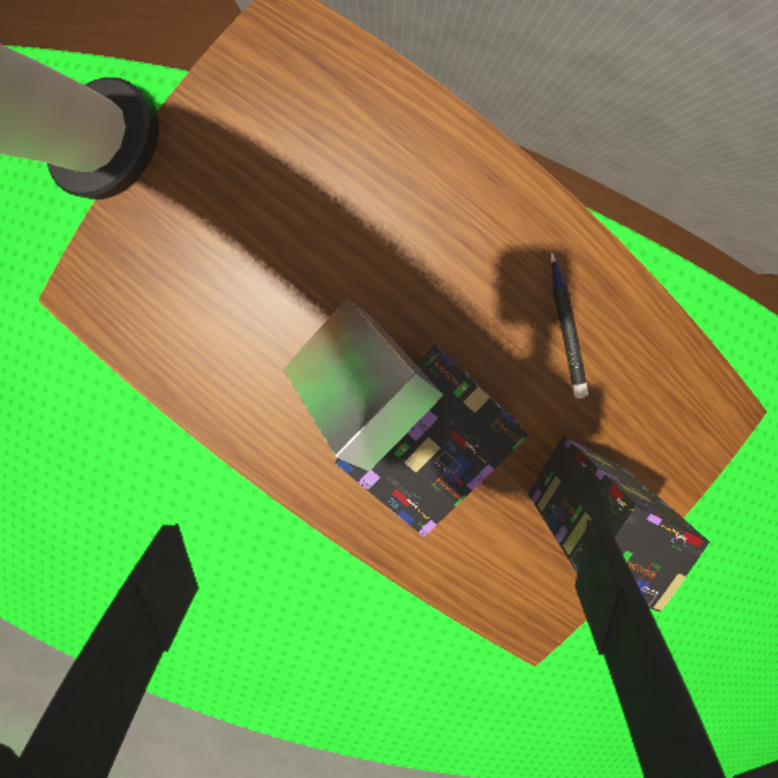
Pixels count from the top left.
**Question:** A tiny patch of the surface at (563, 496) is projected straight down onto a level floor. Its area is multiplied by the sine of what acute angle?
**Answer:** 0°.

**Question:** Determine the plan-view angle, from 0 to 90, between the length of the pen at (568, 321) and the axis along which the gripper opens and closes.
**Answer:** 77°.

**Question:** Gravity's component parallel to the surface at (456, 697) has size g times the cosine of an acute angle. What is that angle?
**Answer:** 90°.

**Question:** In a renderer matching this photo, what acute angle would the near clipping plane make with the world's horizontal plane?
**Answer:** 12°.

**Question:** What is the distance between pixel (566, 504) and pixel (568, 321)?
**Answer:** 12 cm.

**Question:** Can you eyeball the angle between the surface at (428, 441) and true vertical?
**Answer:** 90°.

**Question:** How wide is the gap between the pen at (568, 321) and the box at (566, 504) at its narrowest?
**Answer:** 3 cm.

